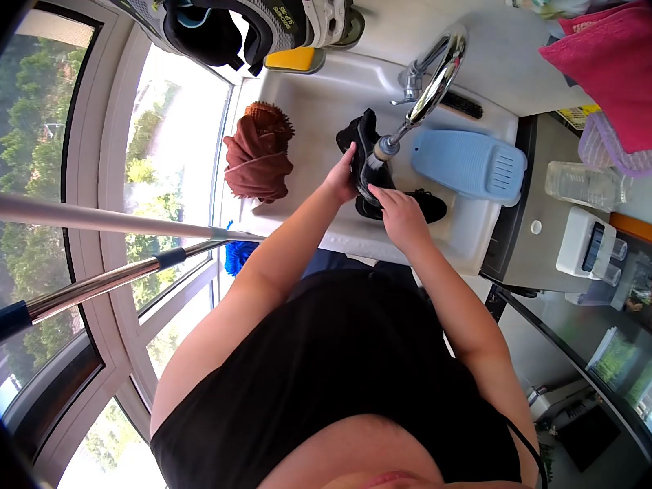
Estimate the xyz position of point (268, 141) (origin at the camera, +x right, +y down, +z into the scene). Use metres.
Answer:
(-0.136, -0.238, 0.543)

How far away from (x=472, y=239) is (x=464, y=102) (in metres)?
0.37

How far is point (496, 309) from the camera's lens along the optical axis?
4.943 feet

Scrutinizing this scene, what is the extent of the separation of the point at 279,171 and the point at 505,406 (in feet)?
2.08

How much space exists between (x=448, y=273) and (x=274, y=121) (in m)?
0.51

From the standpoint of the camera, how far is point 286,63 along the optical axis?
44.8 centimetres

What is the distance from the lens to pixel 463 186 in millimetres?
598

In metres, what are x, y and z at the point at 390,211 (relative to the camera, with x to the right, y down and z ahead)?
(0.120, -0.062, 0.457)

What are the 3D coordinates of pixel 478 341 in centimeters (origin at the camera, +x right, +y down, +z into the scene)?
(25.1, 16.5, 34.1)

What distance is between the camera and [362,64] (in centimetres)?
48.1

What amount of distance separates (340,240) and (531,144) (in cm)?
61.4

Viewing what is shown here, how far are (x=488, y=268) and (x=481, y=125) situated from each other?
1.411ft

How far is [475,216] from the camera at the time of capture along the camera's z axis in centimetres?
61.9

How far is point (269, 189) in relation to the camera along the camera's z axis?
579 millimetres

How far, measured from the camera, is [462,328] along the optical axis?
1.209ft

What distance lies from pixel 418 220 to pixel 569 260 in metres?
0.61

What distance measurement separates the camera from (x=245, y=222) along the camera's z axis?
61.9 cm

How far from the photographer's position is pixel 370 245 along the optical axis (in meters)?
0.62
